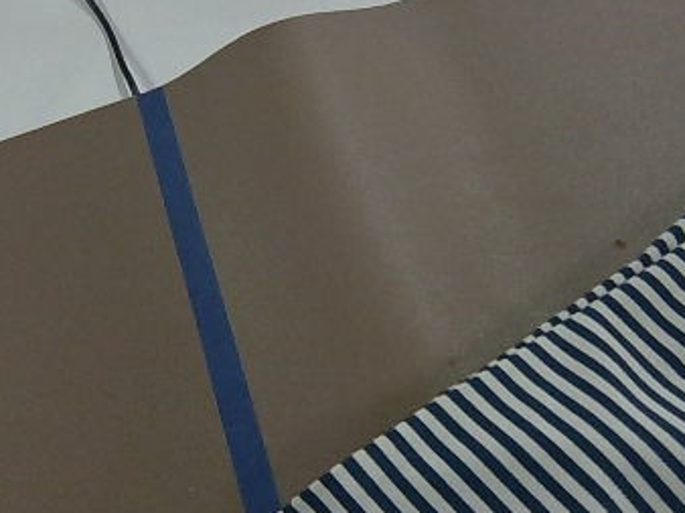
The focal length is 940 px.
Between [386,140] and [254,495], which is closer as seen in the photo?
[254,495]

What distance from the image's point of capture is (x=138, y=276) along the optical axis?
11.58 inches

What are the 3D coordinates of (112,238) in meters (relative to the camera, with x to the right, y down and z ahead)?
(-0.074, -0.006, 0.302)

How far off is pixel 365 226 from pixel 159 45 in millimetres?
233

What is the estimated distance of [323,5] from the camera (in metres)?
0.477

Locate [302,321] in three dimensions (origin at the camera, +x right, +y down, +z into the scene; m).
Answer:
(-0.012, 0.019, 0.279)

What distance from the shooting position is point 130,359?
0.281m

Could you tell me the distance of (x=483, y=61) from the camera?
0.315 meters

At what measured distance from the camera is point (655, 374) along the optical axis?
0.787 feet

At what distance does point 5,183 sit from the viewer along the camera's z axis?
1.044 ft

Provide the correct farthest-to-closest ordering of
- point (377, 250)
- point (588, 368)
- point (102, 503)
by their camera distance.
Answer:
point (377, 250), point (102, 503), point (588, 368)

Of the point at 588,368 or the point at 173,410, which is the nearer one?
the point at 588,368

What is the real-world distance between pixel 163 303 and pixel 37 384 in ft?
0.145

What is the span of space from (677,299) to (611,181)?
53mm

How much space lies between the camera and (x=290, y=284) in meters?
0.285

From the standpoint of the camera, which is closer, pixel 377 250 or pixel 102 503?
pixel 102 503

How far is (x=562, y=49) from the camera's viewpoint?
0.313 meters

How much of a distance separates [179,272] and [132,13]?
0.808 feet

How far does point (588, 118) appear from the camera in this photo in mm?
300

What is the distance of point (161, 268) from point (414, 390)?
0.089 meters

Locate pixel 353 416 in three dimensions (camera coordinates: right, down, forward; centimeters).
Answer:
(0.3, 4.4, 26.4)

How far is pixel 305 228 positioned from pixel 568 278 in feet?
0.265

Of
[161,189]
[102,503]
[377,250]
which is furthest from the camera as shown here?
[161,189]
